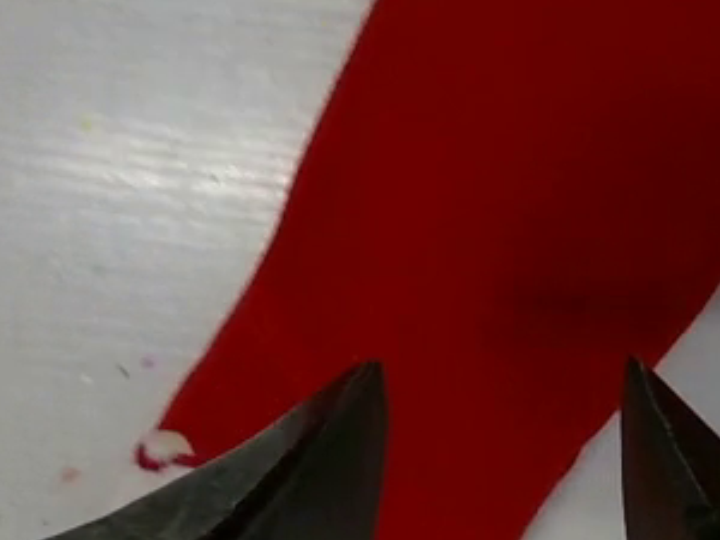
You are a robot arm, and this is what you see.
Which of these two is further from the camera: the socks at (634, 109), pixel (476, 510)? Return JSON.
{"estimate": "pixel (476, 510)"}

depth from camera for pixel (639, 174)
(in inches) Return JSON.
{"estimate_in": 6.7}

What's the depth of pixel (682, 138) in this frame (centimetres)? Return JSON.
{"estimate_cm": 16.5}

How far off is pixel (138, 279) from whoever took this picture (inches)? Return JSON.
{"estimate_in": 8.6}

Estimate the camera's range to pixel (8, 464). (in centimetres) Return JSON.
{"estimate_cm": 25.2}

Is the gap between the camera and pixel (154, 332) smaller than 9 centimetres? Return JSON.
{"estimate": false}

